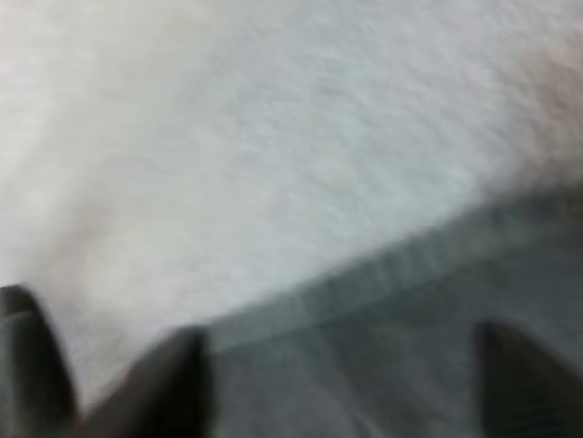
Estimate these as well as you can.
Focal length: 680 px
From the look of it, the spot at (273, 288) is 0.292 m from the camera.
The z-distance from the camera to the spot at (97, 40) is 0.374 m.
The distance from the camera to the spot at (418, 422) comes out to 0.239 m.
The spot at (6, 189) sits 0.492 m from the camera.
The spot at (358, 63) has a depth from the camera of 0.241 m.
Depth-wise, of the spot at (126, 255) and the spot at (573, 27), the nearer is the spot at (573, 27).
